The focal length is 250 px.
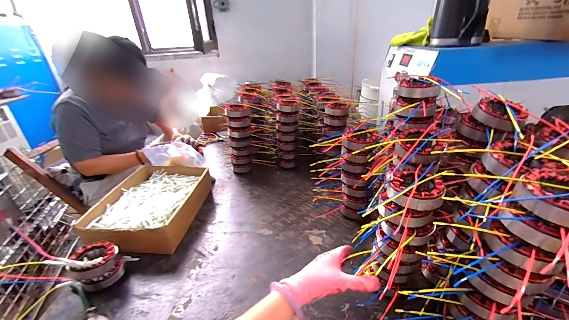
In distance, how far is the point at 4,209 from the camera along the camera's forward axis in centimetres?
104.8

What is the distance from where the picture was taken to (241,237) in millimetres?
698

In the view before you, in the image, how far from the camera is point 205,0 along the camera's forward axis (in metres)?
1.748

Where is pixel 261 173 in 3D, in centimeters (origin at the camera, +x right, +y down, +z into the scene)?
(-8.9, 5.4, 98.9)

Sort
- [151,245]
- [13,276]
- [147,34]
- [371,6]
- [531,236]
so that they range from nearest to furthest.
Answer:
[531,236] < [151,245] < [13,276] < [371,6] < [147,34]

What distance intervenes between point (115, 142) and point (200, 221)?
59.0 cm

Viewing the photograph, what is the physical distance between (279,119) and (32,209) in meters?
1.221

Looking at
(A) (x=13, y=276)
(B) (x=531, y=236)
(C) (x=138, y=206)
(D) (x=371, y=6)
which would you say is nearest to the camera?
(B) (x=531, y=236)

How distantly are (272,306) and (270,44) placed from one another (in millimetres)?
2178

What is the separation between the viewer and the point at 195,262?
62.3cm

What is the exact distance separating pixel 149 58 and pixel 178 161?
1244 millimetres

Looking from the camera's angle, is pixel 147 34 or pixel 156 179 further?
pixel 147 34

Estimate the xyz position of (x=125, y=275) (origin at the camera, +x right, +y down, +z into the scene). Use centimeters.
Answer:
(-37.9, 27.5, 60.5)

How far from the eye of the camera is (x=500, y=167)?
1.329 ft

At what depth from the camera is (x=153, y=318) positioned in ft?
1.660

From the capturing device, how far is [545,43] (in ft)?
2.365

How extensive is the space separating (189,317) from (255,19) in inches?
80.36

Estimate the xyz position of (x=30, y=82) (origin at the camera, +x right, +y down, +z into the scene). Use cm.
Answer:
(-181.0, -55.1, 180.5)

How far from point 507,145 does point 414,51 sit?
0.571m

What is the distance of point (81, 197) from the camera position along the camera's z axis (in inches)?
44.44

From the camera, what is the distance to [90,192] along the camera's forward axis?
108.0cm

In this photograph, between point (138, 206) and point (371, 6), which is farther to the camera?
point (371, 6)

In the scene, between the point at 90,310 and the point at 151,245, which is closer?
the point at 90,310
